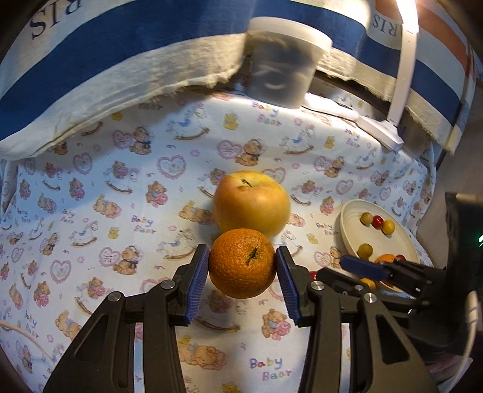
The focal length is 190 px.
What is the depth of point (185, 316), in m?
0.062
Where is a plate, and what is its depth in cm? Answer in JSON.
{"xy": [354, 232], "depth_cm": 26.2}
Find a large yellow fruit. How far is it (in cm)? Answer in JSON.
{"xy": [249, 199], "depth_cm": 17.4}
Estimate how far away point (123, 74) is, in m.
0.104
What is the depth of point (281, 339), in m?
0.139
